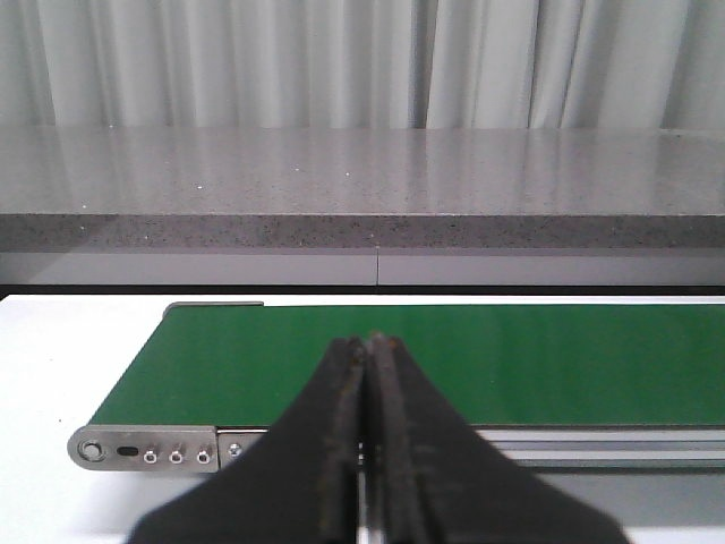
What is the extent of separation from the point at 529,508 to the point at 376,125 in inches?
39.85

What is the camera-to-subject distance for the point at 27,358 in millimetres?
502

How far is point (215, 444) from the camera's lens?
0.306 m

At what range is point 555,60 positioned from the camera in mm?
992

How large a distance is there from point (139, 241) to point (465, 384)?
0.410m

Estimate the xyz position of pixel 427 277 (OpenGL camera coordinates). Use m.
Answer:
(0.072, -0.034, -0.624)

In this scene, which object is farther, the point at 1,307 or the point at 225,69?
the point at 225,69

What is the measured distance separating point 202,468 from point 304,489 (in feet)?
0.889

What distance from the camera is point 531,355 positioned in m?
0.378

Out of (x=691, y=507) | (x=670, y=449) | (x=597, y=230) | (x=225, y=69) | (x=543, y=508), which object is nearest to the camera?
(x=543, y=508)

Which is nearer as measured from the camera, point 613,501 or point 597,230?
point 613,501

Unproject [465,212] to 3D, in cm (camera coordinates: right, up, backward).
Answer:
(10.8, 3.6, -59.0)

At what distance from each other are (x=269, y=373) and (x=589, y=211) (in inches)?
15.66

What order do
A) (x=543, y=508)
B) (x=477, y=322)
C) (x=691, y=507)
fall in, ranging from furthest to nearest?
(x=477, y=322), (x=691, y=507), (x=543, y=508)

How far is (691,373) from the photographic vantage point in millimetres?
355

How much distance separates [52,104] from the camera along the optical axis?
3.356 ft

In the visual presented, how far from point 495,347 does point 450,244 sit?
0.733 feet

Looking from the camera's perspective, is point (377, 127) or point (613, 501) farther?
point (377, 127)

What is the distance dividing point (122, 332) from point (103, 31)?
0.663 meters

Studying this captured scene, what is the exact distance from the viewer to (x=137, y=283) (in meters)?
0.633

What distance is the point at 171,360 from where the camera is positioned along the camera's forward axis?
374mm

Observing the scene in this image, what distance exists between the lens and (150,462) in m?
0.306

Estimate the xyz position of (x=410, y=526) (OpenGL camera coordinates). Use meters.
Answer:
(0.006, -0.034, -0.068)
